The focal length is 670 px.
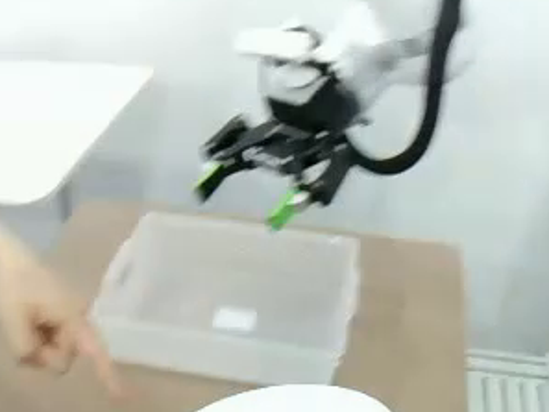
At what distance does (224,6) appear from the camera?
1570 mm

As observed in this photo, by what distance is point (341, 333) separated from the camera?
28.82 inches

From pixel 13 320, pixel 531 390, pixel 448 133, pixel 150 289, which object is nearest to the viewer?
pixel 13 320

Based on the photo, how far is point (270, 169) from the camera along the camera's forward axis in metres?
0.68

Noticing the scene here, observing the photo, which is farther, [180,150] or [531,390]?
[180,150]

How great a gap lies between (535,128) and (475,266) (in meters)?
0.44

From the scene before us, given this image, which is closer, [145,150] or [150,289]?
[150,289]

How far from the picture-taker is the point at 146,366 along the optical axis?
2.488 ft

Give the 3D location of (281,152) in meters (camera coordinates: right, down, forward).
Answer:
(0.008, -0.054, 0.671)

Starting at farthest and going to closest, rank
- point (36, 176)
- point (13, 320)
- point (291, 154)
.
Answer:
point (36, 176), point (291, 154), point (13, 320)

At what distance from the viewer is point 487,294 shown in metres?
1.83

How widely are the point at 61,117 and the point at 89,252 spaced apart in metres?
0.48

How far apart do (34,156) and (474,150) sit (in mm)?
1045

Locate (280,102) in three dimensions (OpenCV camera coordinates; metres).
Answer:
(0.006, -0.102, 0.654)

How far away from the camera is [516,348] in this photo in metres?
1.90

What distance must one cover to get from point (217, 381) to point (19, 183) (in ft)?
1.84

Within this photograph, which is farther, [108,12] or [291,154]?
[108,12]

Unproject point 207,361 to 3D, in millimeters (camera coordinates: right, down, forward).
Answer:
(-76, 175, 742)

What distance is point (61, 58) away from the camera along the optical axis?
173.0 cm

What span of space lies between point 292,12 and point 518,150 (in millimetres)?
646

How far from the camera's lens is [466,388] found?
75.7 centimetres

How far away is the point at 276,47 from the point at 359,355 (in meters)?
0.39

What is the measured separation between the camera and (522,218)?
1.69 meters
